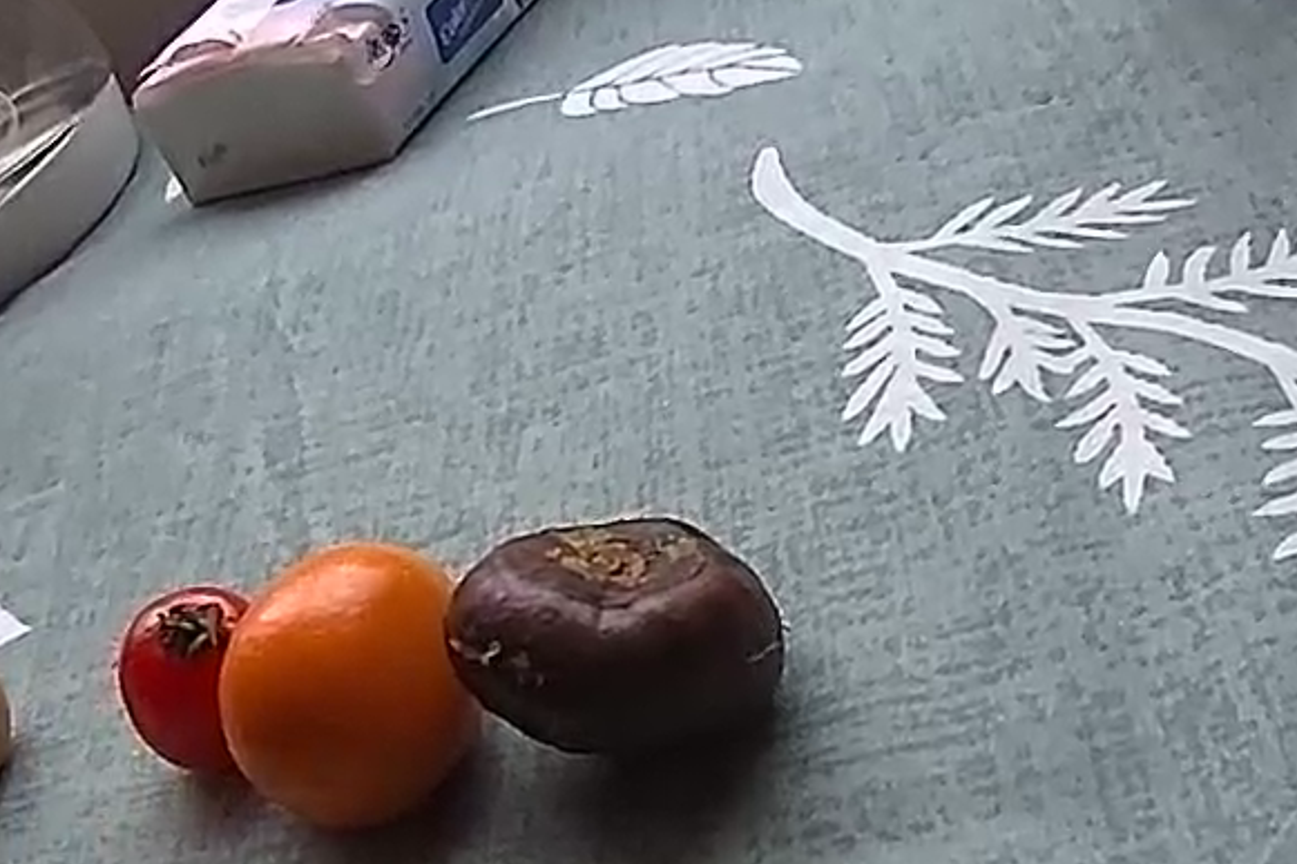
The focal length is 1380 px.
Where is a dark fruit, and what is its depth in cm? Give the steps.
Pixel: (630, 632)
Opposite edges: (452, 659), (780, 618)
Size in pixels = sqrt((780 - 452)^2 + (659 - 618)^2) = 331 px
True size: about 4.2 cm
Depth = focal length * true size / size in pixels = 1380 * 4.2 / 331 = 17.5 cm
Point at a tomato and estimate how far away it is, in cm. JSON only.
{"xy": [173, 653], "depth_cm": 20.2}
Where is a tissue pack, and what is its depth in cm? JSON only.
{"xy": [333, 48], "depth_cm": 36.0}
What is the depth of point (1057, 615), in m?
0.180
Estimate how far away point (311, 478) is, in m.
0.266
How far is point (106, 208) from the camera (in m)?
0.471
